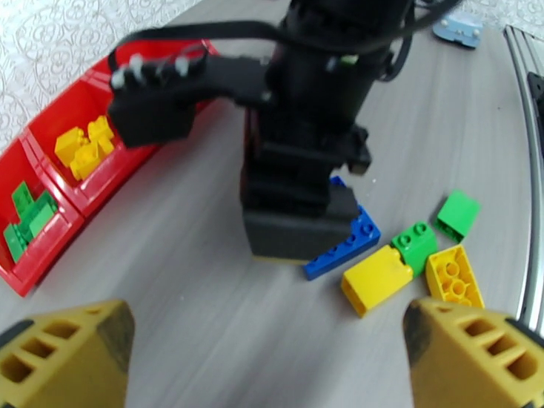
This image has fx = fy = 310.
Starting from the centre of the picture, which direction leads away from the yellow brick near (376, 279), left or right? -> left
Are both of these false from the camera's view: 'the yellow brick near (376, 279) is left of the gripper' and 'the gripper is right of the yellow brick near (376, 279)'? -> yes
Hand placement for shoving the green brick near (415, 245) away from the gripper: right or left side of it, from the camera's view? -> left
